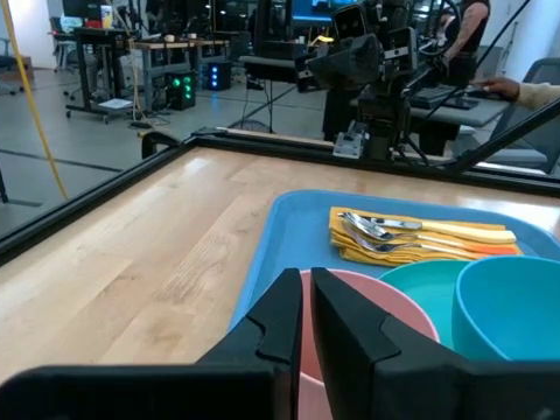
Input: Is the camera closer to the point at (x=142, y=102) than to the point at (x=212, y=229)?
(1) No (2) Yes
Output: 1
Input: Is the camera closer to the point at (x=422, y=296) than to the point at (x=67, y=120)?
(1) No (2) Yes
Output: 2
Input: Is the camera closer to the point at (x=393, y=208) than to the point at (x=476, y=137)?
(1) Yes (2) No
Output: 1
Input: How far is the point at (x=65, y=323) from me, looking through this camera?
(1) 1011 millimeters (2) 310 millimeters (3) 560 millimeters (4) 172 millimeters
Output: 2
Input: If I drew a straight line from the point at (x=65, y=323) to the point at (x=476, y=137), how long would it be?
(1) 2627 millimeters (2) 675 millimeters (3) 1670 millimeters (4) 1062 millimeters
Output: 4
